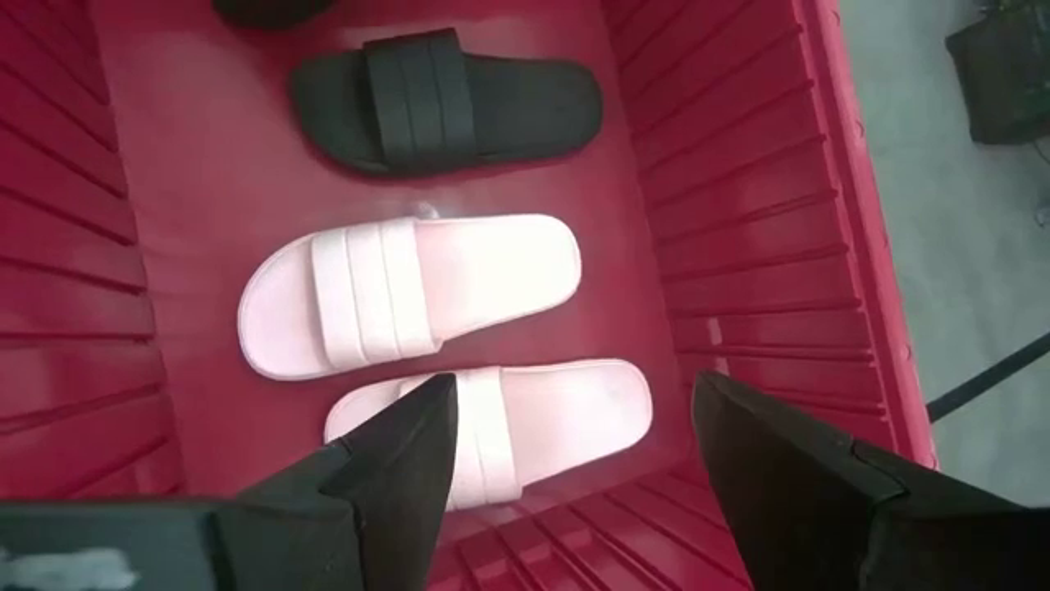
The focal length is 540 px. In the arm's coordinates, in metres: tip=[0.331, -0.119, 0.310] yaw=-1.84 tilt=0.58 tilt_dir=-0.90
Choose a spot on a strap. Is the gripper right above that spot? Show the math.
Strap: at (417, 64)
Going straight down, the gripper lands at: (400, 362)
Error right in the image: about 0.007 m
Error up in the image: about 0.212 m
Image right, in the arm's axes = (cos(yaw), sin(yaw)) = (cos(-1.84), sin(-1.84)) = (-0.266, -0.964)
Image up, in the arm's axes = (-sin(yaw), cos(yaw)) = (0.964, -0.266)
Move = error right * image right + error up * image up = 0.007 * (-0.266, -0.964) + 0.212 * (0.964, -0.266) = (0.203, -0.063) m
Goal = tip + move = (0.331, -0.119) + (0.203, -0.063) = (0.534, -0.182) m
Length of the move = sqrt(0.203^2 + (-0.063)^2) = 0.213 m
Lined up (within 0.02 m)? 0.213 >= 0.02, so no
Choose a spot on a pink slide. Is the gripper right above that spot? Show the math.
Pink slide: at (373, 289)
Going straight down, the gripper lands at: (400, 362)
Error right in the image: about -0.019 m
Error up in the image: about 0.048 m
Image right, in the arm's axes = (cos(yaw), sin(yaw)) = (cos(-1.84), sin(-1.84)) = (-0.266, -0.964)
Image up, in the arm's axes = (-sin(yaw), cos(yaw)) = (0.964, -0.266)
Move = error right * image right + error up * image up = -0.019 * (-0.266, -0.964) + 0.048 * (0.964, -0.266) = (0.051, 0.006) m
Goal = tip + move = (0.331, -0.119) + (0.051, 0.006) = (0.382, -0.113) m
Length of the move = sqrt(0.051^2 + 0.006^2) = 0.051 m
Lined up (within 0.02 m)? 0.051 >= 0.02, so no
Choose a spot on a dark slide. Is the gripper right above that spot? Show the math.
Dark slide: at (414, 109)
Going straight down, the gripper lands at: (400, 362)
Error right in the image: about 0.006 m
Error up in the image: about 0.179 m
Image right, in the arm's axes = (cos(yaw), sin(yaw)) = (cos(-1.84), sin(-1.84)) = (-0.266, -0.964)
Image up, in the arm's axes = (-sin(yaw), cos(yaw)) = (0.964, -0.266)
Move = error right * image right + error up * image up = 0.006 * (-0.266, -0.964) + 0.179 * (0.964, -0.266) = (0.171, -0.053) m
Goal = tip + move = (0.331, -0.119) + (0.171, -0.053) = (0.502, -0.172) m
Length of the move = sqrt(0.171^2 + (-0.053)^2) = 0.179 m
Lined up (within 0.02 m)? 0.179 >= 0.02, so no
